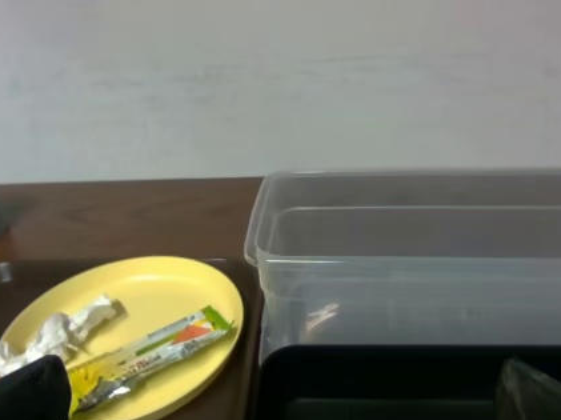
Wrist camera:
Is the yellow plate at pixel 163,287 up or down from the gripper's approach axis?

It's down.

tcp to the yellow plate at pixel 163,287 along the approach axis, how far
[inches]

Around 10.6 inches to go.

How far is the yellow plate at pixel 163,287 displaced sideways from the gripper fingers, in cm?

10.5 centimetres to the left or so.

